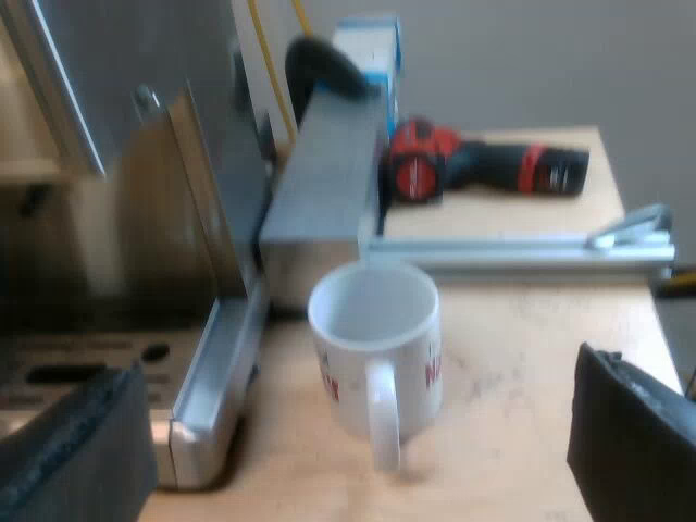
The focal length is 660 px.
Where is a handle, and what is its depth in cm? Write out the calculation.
Location: (383, 412)
Opposite edges: (378, 360), (387, 471)
Apparent span = sqrt((387 - 378)^2 + (471 - 360)^2) = 111 px
Real span: about 6.5 cm
Depth = focal length * real span / apparent span = 660 * 6.5 / 111 = 38.6 cm
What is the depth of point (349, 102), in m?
0.685
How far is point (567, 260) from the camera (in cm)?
52.6
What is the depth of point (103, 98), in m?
0.304
